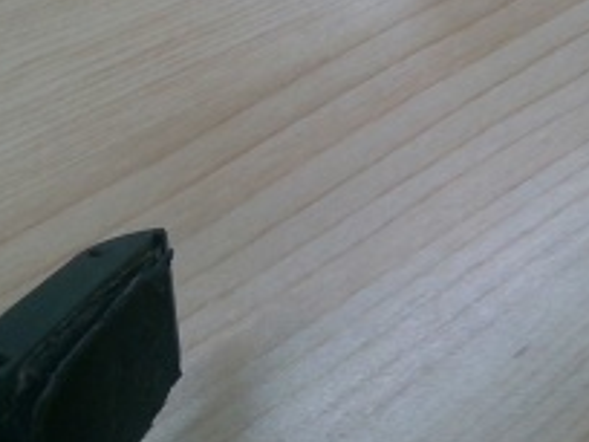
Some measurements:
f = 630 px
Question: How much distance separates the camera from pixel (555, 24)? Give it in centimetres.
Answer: Close to 15.7 centimetres.

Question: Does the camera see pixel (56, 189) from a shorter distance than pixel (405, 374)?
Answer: No.

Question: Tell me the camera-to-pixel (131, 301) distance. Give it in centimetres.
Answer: 8.3 centimetres.

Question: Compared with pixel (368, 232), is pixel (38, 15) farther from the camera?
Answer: Yes.

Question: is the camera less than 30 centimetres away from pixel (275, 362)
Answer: Yes.

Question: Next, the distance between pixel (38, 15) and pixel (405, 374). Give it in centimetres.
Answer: They're about 13.4 centimetres apart.

